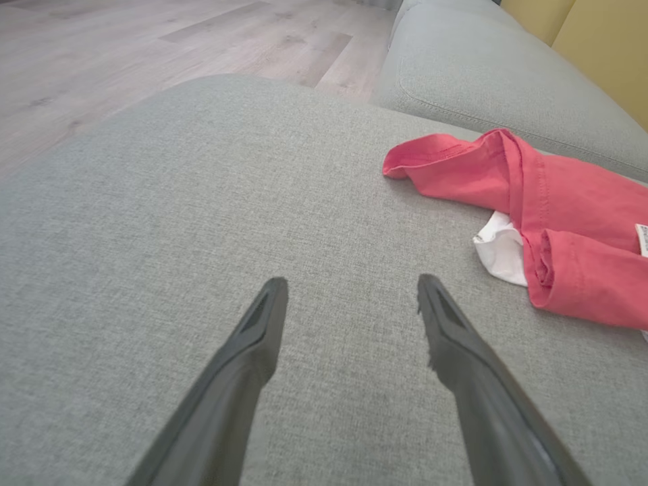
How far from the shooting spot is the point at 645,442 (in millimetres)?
131

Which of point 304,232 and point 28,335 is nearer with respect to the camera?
point 28,335

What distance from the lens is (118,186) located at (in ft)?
0.708

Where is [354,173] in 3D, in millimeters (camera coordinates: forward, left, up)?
(248, -23, 52)

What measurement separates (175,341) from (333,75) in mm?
1592

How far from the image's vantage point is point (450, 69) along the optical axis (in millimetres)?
584

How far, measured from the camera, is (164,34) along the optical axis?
1.539 m

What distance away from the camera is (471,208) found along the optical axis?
0.766 ft

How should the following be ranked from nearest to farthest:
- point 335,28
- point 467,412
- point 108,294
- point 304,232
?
point 467,412 → point 108,294 → point 304,232 → point 335,28

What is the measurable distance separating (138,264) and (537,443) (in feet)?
0.585

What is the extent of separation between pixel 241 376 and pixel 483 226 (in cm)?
20.0

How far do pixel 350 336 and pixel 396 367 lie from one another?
0.025m

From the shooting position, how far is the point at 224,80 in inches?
14.95

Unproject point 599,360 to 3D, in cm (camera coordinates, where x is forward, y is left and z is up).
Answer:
(15.7, -14.5, -6.2)

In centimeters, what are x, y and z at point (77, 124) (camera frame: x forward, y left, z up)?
(93.0, 65.9, 31.8)

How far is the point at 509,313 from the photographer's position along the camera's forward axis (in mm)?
171

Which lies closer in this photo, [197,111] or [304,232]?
[304,232]

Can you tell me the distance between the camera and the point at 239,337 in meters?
0.082

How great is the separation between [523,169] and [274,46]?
177.5cm

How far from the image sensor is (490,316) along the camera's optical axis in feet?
0.553

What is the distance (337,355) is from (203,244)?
0.095 meters

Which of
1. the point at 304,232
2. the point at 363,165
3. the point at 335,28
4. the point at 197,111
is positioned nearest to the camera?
the point at 304,232
